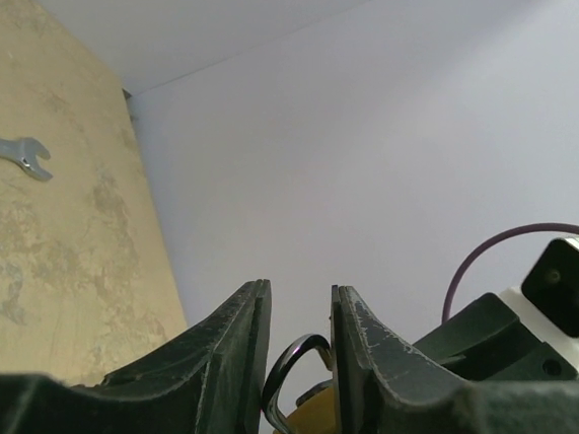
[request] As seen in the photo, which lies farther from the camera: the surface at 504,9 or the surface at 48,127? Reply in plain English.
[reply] Of the surface at 504,9 and the surface at 48,127, the camera is farther from the surface at 504,9.
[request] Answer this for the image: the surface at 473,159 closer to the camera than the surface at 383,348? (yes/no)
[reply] no
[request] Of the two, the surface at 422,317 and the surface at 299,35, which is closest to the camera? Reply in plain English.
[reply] Comparing how far the surface at 422,317 and the surface at 299,35 are from the camera, the nearer is the surface at 422,317.
